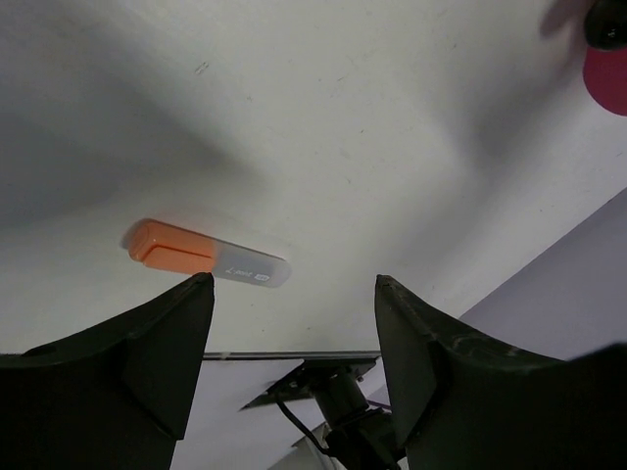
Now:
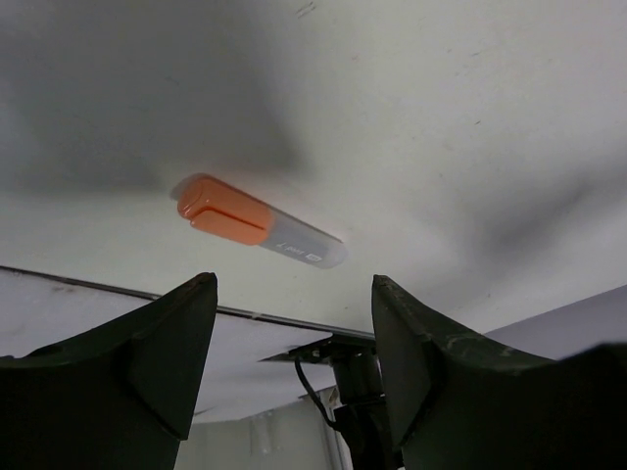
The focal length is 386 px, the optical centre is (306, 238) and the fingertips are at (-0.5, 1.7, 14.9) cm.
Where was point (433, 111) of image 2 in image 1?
[323, 128]
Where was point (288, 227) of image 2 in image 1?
[232, 253]
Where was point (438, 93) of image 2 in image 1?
[322, 113]
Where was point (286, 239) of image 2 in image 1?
[233, 263]
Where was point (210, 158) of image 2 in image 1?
[149, 203]
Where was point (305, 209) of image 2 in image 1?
[244, 235]
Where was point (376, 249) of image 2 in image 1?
[317, 261]
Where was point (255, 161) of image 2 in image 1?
[190, 198]
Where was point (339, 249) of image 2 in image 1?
[283, 266]
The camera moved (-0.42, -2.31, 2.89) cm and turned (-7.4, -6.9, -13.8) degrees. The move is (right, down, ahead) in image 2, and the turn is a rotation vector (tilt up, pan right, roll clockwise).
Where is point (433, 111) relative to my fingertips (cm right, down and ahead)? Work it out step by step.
In image 1: (323, 128)
Lens distortion: small
Without the rotation = (323, 128) rotated by (7.4, 6.9, 13.8) degrees = (405, 83)
Shift in x = 405 − 433 = -28 px
Pixels from centre = 405 − 306 = 99 px
Depth = (focal length × move right − pixels from centre × move ahead) / shift = (386 × (-0.42) − 99 × 2.89) / (-28) = (-162.12 − 286.11) / (-28) = -448.23 / (-28) = 16.0 cm
Right of the camera = (x − centre x) × depth / focal length = (433 − 306) × 16.0 / 386 = 5.3 cm
Down from the camera = (y − centre y) × depth / focal length = (111 − 238) × 16.0 / 386 = -5.3 cm
From the fingertips = (right, down, depth) − fingertips = (5.3, -5.3, 16.0) − (-0.5, 1.7, 14.9) = (5.8, -7.0, 1.1) cm
Between the fingers? no
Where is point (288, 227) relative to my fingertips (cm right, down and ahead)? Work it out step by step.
In image 1: (232, 253)
Lens distortion: small
Without the rotation = (232, 253) rotated by (7.4, 6.9, 13.8) degrees = (283, 191)
Shift in y = 191 − 227 = -36 px
Pixels from centre = 191 − 238 = -47 px
Depth = (focal length × move down − pixels from centre × move ahead) / shift = (386 × (-2.31) − (-47) × 2.89) / (-36) = (-891.66 − (-135.83)) / (-36) = -755.83 / (-36) = 21.0 cm
Right of the camera = (x − centre x) × depth / focal length = (288 − 306) × 21.0 / 386 = -1.0 cm
Down from the camera = (y − centre y) × depth / focal length = (227 − 238) × 21.0 / 386 = -0.6 cm
From the fingertips = (right, down, depth) − fingertips = (-1.0, -0.6, 21.0) − (-0.5, 1.7, 14.9) = (-0.5, -2.3, 6.1) cm
Between the fingers? no
